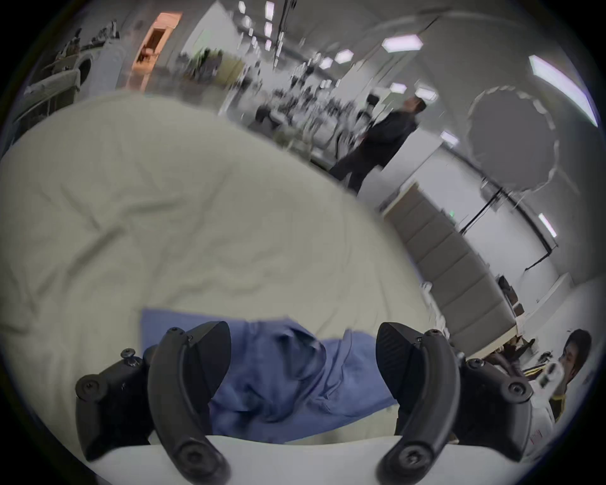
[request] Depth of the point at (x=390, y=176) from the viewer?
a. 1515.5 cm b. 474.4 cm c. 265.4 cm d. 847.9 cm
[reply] c. 265.4 cm
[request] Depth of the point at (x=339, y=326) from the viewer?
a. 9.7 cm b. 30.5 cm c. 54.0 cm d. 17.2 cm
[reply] b. 30.5 cm
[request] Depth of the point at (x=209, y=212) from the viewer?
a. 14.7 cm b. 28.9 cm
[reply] b. 28.9 cm
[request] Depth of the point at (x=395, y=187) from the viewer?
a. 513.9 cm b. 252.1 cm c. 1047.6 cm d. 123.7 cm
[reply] b. 252.1 cm
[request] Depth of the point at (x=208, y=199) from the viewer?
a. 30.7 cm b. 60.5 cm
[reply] a. 30.7 cm
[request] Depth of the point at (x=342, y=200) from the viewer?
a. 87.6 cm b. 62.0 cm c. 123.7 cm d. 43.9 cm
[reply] a. 87.6 cm
